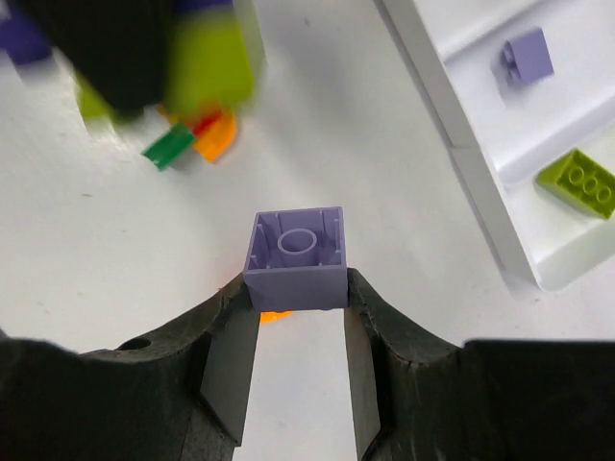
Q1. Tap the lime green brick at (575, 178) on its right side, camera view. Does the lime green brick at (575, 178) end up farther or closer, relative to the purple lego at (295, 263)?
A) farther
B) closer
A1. B)

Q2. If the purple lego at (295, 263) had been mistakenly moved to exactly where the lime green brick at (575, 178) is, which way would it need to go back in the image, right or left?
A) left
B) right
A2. A)

